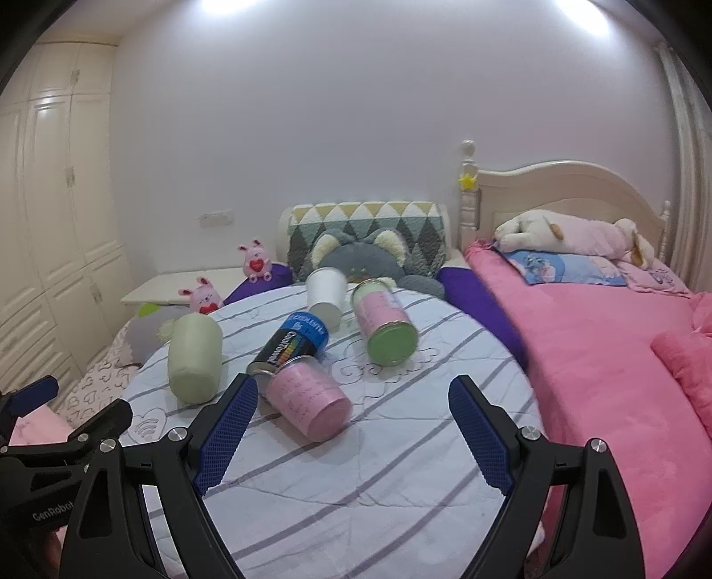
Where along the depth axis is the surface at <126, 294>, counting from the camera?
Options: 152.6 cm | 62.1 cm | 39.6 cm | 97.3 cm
152.6 cm

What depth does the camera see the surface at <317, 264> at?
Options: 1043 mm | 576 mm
1043 mm

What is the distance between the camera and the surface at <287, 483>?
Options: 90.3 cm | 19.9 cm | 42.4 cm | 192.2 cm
19.9 cm

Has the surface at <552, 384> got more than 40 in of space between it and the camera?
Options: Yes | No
No

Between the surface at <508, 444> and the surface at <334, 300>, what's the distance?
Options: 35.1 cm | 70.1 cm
35.1 cm

